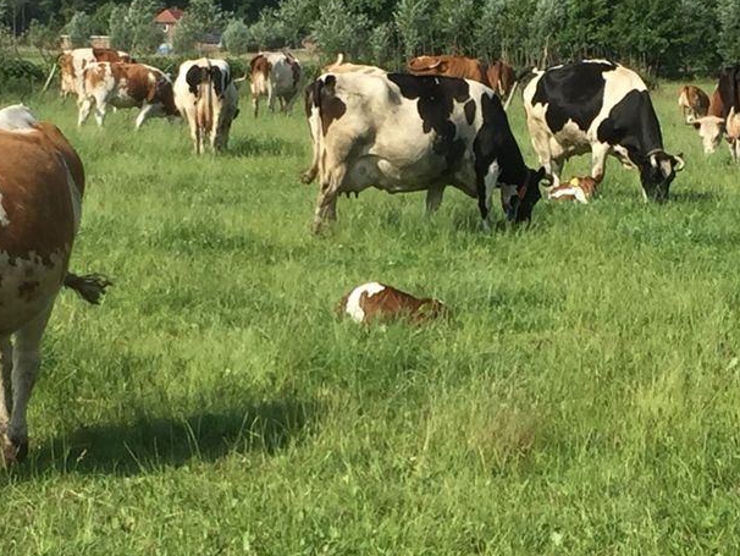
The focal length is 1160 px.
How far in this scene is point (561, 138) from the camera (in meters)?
16.4

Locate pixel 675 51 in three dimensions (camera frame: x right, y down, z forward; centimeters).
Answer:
(1594, -1177, 6007)

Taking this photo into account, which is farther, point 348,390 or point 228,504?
point 348,390

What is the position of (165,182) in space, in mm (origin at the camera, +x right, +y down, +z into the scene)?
(-2807, -1307, 15995)

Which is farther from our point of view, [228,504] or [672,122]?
[672,122]

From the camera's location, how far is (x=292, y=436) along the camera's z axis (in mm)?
5915

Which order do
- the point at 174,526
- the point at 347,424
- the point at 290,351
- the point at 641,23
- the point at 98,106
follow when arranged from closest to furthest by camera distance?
the point at 174,526
the point at 347,424
the point at 290,351
the point at 98,106
the point at 641,23

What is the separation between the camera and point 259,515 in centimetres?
489

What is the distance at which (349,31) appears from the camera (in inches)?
2222

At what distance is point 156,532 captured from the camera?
4.74 meters

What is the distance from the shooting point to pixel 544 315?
8555 mm

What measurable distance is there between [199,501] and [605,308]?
434 cm

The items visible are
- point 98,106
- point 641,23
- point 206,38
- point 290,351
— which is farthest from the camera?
point 206,38

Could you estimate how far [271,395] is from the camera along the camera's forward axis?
671cm

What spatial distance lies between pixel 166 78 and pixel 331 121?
15.0 metres

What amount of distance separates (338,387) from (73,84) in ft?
81.8

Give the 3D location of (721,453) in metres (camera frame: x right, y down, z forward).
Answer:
(1.69, 0.85, 5.54)

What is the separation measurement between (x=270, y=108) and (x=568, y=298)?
918 inches

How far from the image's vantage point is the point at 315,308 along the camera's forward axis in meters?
8.57

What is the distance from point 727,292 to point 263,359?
13.0 ft

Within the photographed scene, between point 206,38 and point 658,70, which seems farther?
point 206,38

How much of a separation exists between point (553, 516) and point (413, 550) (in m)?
0.69

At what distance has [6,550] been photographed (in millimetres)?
4577
